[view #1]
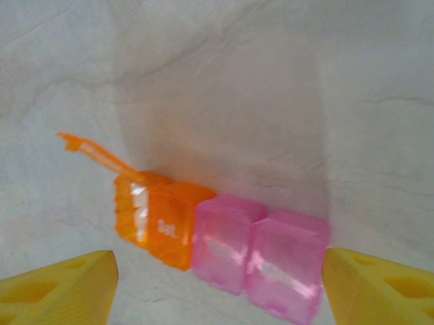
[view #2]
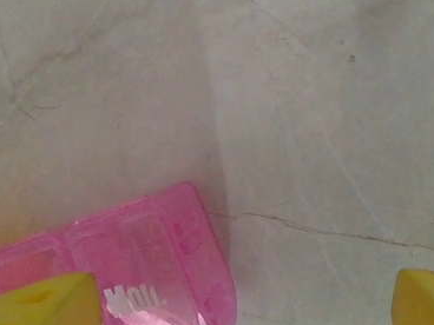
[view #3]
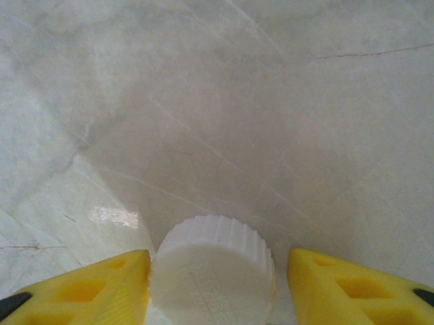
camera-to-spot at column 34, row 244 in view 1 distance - 26.9 centimetres
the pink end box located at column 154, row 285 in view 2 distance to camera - 10.7 centimetres
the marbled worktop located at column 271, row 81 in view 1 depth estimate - 11.7 centimetres
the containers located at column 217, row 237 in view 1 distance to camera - 11.5 centimetres
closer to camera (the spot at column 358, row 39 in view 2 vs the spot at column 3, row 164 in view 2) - The spot at column 358, row 39 in view 2
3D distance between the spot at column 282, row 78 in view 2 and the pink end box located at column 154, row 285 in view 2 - 5.6 centimetres
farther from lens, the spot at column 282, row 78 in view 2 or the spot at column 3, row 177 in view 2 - The spot at column 3, row 177 in view 2
